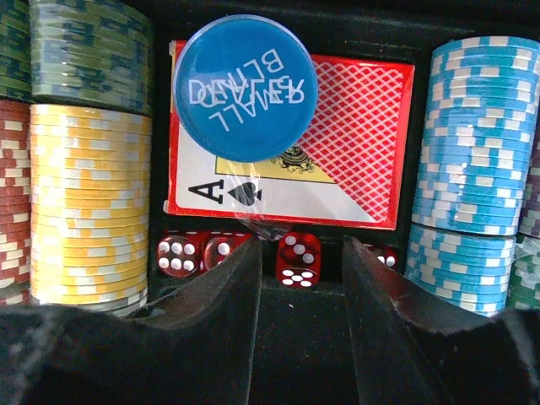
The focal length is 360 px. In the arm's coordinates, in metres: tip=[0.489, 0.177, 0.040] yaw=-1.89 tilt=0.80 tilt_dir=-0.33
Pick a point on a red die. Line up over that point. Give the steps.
Red die: pixel (300, 246)
Where the gripper would land: (301, 245)
Gap right in the picture ≈ 0.000 m
Gap up in the picture ≈ 0.000 m
Picture right, in the arm's axes = (cos(yaw), sin(yaw)) = (cos(-1.89), sin(-1.89)) = (-0.314, -0.949)
Picture up, in the arm's axes = (-sin(yaw), cos(yaw)) = (0.949, -0.314)
Move = gap right × picture right + gap up × picture up = 0.000 × (-0.314, -0.949) + 0.000 × (0.949, -0.314) = (0.000, 0.000) m
New position = tip + move = (0.489, 0.177) + (0.000, 0.000) = (0.489, 0.177) m
Length of the move = √(0.000² + 0.000²) = 0.000 m
Lined up already (within 0.02 m)? 0.000 < 0.02, so yes
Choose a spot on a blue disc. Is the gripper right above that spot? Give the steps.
Blue disc: pixel (245, 75)
Where the gripper would land: (301, 245)
Gap right in the picture ≈ -0.019 m
Gap up in the picture ≈ 0.063 m
Picture right, in the arm's axes = (cos(yaw), sin(yaw)) = (cos(-1.89), sin(-1.89)) = (-0.314, -0.949)
Picture up, in the arm's axes = (-sin(yaw), cos(yaw)) = (0.949, -0.314)
Move = gap right × picture right + gap up × picture up = -0.019 × (-0.314, -0.949) + 0.063 × (0.949, -0.314) = (0.066, -0.002) m
New position = tip + move = (0.489, 0.177) + (0.066, -0.002) = (0.555, 0.175) m
Length of the move = √(0.066² + (-0.002)²) = 0.066 m
Lined up (within 0.02 m)? 0.066 ≥ 0.02, so no
